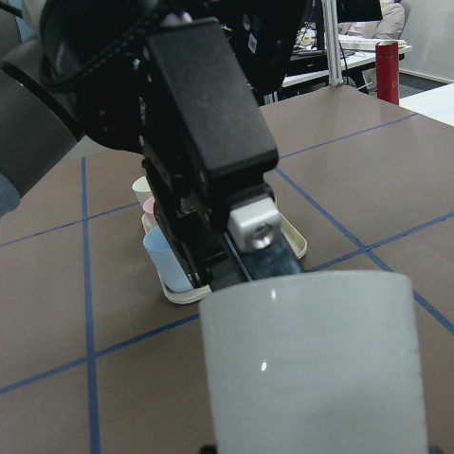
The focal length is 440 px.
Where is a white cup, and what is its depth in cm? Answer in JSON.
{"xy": [314, 360], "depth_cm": 10.9}
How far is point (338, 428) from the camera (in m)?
0.108
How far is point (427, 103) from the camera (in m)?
1.415
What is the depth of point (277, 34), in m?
0.247
